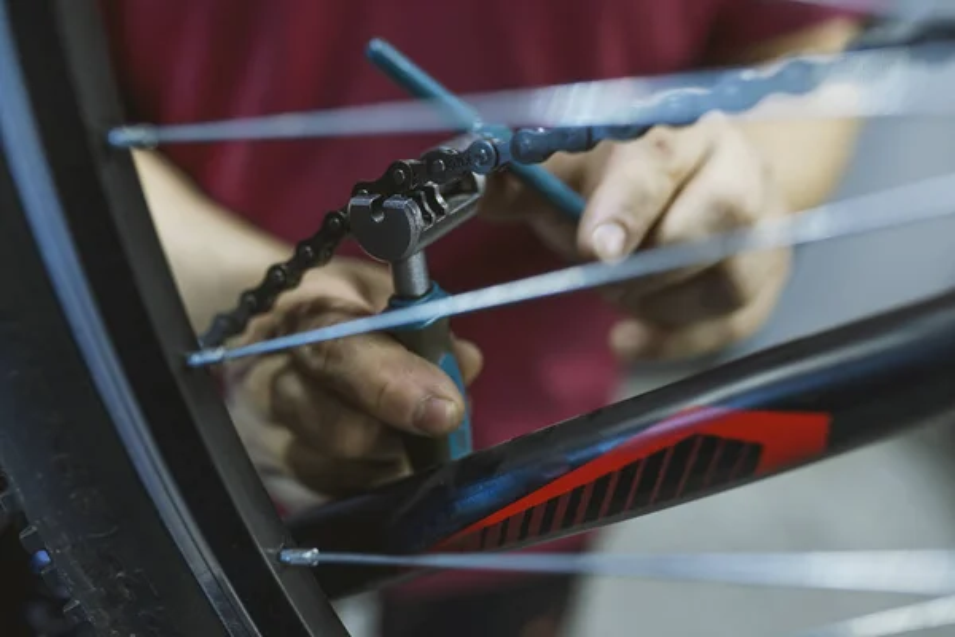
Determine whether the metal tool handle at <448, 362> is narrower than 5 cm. yes
